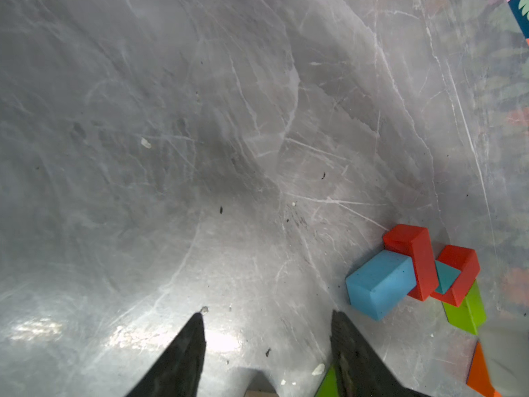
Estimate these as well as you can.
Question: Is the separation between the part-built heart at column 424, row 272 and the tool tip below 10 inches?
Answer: Yes.

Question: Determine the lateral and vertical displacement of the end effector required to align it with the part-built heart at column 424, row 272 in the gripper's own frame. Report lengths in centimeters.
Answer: 13.9 centimeters right; 6.8 centimeters down.

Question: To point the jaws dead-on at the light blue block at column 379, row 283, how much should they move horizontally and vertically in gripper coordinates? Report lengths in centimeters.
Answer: 8.4 centimeters right; 5.7 centimeters down.

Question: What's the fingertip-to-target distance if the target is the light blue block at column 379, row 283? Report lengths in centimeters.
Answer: 12.5 centimeters.

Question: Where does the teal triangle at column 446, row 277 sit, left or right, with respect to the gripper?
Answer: Right.

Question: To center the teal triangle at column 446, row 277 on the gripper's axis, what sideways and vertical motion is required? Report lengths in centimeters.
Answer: 17.3 centimeters right; 8.6 centimeters down.

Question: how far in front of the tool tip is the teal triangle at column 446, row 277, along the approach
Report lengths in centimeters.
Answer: 10.7 centimeters.

